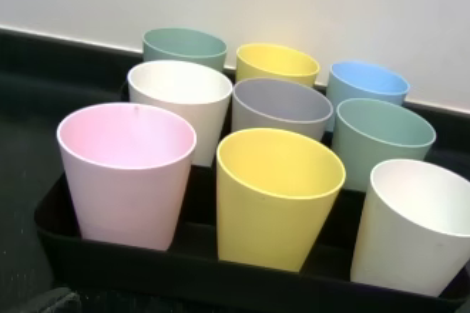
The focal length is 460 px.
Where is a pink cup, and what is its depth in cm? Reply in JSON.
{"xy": [126, 172], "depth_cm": 23.8}
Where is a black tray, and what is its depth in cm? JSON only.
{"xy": [245, 282], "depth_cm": 27.2}
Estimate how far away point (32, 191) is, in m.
0.340
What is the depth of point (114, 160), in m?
0.297
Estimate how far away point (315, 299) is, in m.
0.281
